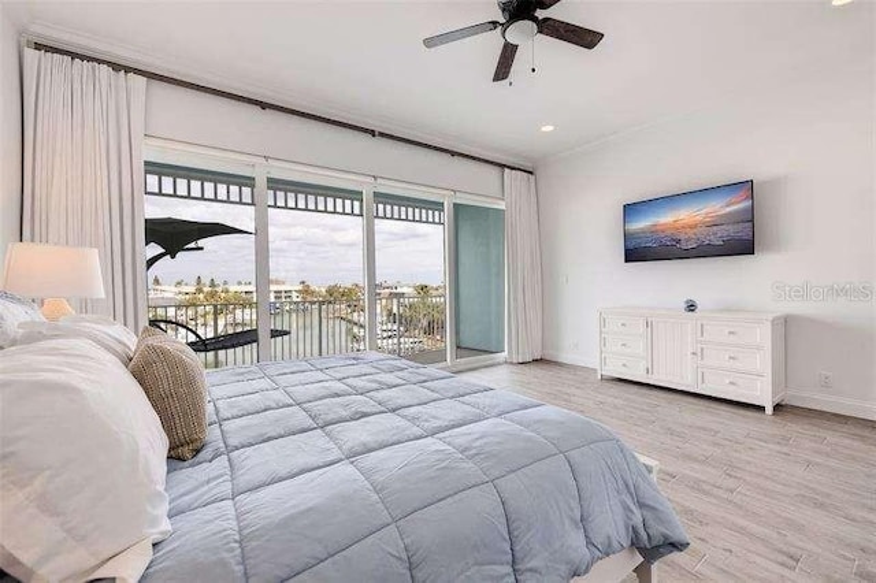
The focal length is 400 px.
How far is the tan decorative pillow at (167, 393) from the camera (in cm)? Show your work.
Endpoints: (145, 326), (201, 449)
Actual span ≈ 39.3 cm
Apparent span = √((201 − 145)² + (449 − 326)²) = 135 px
Depth = focal length × actual span ÷ apparent span = 400 × 39.3 ÷ 135 = 116.4 cm
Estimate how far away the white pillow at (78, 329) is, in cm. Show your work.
Endpoints: (17, 327), (136, 344)
Actual span ≈ 38.6 cm
Apparent span = √((136 − 17)² + (344 − 327)²) = 120 px
Depth = focal length × actual span ÷ apparent span = 400 × 38.6 ÷ 120 = 128.7 cm
